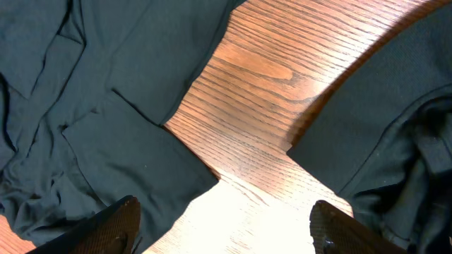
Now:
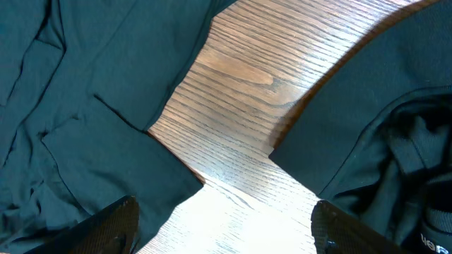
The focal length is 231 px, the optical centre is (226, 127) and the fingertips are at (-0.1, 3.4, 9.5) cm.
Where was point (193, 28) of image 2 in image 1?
[211, 22]
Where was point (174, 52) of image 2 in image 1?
[192, 46]
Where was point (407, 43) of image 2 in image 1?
[440, 35]
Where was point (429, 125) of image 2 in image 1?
out of view
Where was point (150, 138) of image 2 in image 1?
[166, 133]
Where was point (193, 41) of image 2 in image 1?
[212, 35]
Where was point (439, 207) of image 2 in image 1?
out of view
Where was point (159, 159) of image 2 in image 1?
[175, 154]
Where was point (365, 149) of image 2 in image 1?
[389, 147]
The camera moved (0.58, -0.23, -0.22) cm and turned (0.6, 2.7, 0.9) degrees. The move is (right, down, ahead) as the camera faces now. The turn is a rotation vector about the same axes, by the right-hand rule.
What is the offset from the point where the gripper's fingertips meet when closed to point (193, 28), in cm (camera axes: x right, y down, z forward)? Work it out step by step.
Match in image 1: (211, 22)
Lens distortion: small
Corrected for the turn = (211, 22) rotated by (-0.6, -2.7, -0.9) degrees = (198, 25)
Shift in x = 198 - 193 = 5 px, too small to triangulate
Depth by eye: about 19.9 cm
Right of the camera = (x - centre x) * depth / focal length = (193 - 226) * 19.9 / 231 = -2.8 cm
Down from the camera = (y - centre y) * depth / focal length = (28 - 127) * 19.9 / 231 = -8.5 cm
From the fingertips = (right, down, depth) - fingertips = (-2.8, -8.5, 19.9) - (-0.1, 3.4, 9.5) = (-2.7, -11.9, 10.4) cm
Between the fingers? no
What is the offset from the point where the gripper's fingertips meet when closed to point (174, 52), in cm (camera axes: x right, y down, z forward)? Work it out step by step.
Match in image 1: (192, 46)
Lens distortion: small
Corrected for the turn = (192, 46) rotated by (-0.6, -2.7, -0.9) degrees = (180, 49)
Shift in x = 180 - 174 = 6 px, too small to triangulate
Depth by eye: about 21.0 cm
Right of the camera = (x - centre x) * depth / focal length = (174 - 226) * 21.0 / 231 = -4.7 cm
Down from the camera = (y - centre y) * depth / focal length = (52 - 127) * 21.0 / 231 = -6.8 cm
From the fingertips = (right, down, depth) - fingertips = (-4.7, -6.8, 21.0) - (-0.1, 3.4, 9.5) = (-4.6, -10.2, 11.5) cm
Between the fingers? no
